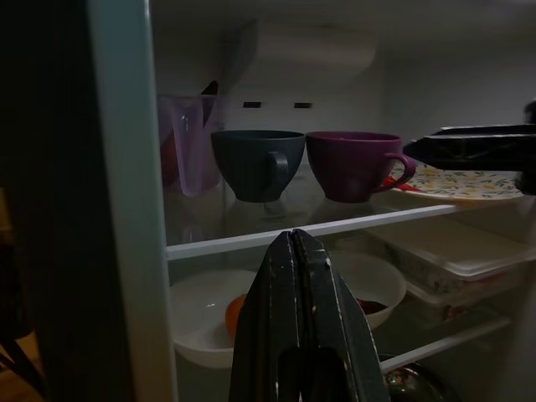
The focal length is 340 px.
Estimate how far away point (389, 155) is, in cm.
31.3
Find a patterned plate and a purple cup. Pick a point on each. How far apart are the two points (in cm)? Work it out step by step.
Patterned plate: pixel (430, 182), depth ≈ 42.1 cm
Purple cup: pixel (339, 152), depth ≈ 31.3 cm
Gap in the image plane ≈ 14.0 cm
Depth gap = 42.1 - 31.3 = 10.8 cm
Total distance = √(gap in the image plane² + depth gap²) = √(14.0² + 10.8²) = 17.7 cm
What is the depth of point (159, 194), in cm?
9.6
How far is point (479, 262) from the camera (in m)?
0.38
